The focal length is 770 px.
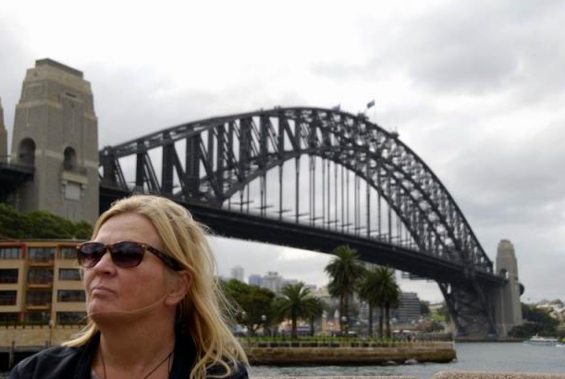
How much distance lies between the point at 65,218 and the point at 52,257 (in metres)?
8.90

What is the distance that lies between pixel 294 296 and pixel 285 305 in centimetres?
132

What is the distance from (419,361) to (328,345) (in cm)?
1021

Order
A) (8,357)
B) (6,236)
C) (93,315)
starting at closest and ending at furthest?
(93,315)
(8,357)
(6,236)

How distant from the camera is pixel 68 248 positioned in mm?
56303

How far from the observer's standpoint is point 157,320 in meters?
2.92

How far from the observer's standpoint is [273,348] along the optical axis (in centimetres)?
5892

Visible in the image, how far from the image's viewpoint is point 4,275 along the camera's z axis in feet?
184

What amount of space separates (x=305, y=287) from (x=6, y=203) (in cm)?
2879

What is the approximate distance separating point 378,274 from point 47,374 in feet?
250

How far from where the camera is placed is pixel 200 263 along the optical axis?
10.0ft

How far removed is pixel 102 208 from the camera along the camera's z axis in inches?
3085

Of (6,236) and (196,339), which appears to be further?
(6,236)

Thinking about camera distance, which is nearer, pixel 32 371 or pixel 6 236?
pixel 32 371

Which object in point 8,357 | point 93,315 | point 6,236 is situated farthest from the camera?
point 6,236

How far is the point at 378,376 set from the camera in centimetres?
558

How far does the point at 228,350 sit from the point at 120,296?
51cm

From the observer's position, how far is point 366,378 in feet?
18.0

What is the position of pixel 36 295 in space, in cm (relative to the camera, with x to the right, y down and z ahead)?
(-1804, 777, 5638)

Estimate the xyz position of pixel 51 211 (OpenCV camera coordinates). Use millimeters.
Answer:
(-19665, 1849, 65374)

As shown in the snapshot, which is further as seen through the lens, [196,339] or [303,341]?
[303,341]

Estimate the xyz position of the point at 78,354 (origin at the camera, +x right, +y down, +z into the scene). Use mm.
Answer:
(-772, 624, 2905)

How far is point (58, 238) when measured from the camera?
6037 centimetres
